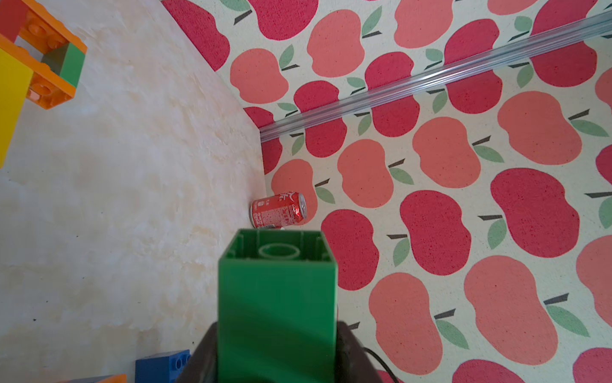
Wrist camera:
At what distance from the camera does the blue brick at (x=159, y=375) appear? Report lengths in cm.
Answer: 25.8
What is the distance between the camera and the green brick at (x=277, y=289)? Report lengths in cm.
Answer: 7.8
the tabletop at (x=97, y=186) further from lens than the surface at (x=433, y=256)
Answer: No
From where the camera stands, is the surface at (x=352, y=108) or the surface at (x=54, y=138) closer?
Answer: surface at (x=54, y=138)
quick q: the surface at (x=39, y=60) under 10 centimetres from the cam?
Answer: No
The surface at (x=456, y=28) and the surface at (x=43, y=77): which one is nearer to the camera?
Answer: surface at (x=43, y=77)
